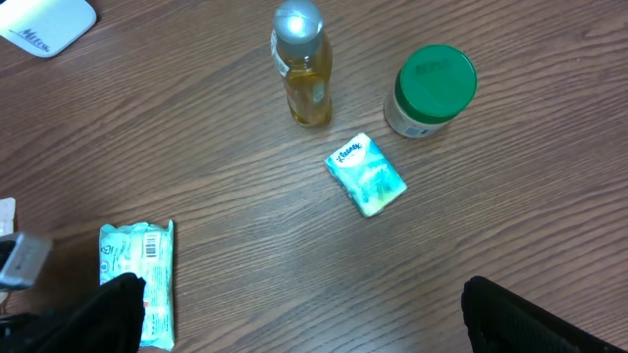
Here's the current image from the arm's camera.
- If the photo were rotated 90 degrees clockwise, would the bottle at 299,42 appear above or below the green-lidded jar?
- above
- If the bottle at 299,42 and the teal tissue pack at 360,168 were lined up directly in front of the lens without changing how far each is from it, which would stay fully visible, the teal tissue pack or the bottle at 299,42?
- the bottle
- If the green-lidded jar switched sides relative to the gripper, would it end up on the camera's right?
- no
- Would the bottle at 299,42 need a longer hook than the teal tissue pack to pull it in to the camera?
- no
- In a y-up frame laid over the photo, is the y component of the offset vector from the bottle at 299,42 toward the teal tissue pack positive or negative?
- negative
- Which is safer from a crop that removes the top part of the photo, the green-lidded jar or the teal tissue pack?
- the teal tissue pack
